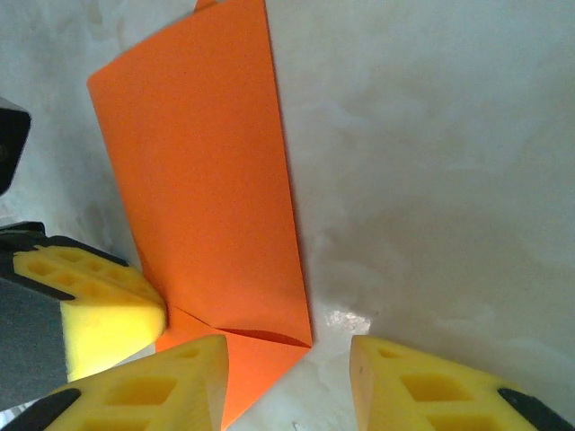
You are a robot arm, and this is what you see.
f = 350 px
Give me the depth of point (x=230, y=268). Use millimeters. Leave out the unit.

125

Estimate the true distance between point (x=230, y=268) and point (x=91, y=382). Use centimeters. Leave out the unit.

6

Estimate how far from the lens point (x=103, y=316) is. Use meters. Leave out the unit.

0.14

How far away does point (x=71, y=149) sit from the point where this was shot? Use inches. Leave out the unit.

8

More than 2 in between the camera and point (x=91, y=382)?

yes

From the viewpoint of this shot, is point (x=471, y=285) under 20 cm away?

yes

